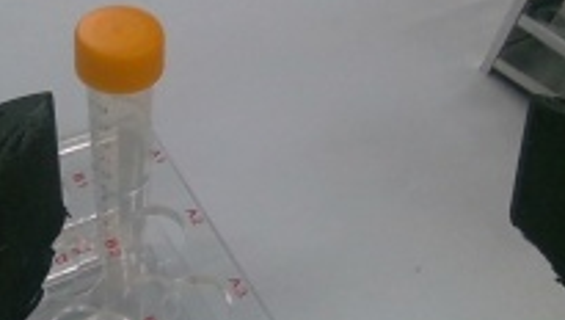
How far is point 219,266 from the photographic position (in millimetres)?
159

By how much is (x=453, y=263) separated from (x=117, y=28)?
18.2cm

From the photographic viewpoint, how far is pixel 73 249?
0.15m

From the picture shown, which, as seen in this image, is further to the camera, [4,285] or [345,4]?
[345,4]

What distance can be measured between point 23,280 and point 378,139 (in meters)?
0.24

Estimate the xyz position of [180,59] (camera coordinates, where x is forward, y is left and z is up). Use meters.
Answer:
(0.317, 0.055, 0.054)

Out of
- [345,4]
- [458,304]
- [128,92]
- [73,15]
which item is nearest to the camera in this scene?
[128,92]

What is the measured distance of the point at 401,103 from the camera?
32.5 cm

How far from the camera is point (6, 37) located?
304 mm

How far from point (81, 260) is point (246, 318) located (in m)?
0.04

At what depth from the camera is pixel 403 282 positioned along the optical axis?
250 mm

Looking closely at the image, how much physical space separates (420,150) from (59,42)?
0.642ft

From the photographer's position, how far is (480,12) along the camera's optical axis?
0.40m

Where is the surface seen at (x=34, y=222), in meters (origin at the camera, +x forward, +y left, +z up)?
(0.082, 0.035, -0.009)

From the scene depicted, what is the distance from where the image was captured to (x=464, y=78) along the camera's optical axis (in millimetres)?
349

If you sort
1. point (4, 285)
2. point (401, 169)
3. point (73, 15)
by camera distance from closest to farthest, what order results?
point (4, 285)
point (401, 169)
point (73, 15)

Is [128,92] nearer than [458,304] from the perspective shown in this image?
Yes

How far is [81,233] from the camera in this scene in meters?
0.16

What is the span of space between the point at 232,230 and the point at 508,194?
5.30 inches

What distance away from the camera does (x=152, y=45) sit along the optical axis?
0.13 m

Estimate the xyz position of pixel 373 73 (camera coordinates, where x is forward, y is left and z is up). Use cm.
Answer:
(33.9, -5.0, 4.9)

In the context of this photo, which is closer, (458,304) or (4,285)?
(4,285)

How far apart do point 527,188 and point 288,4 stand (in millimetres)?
287
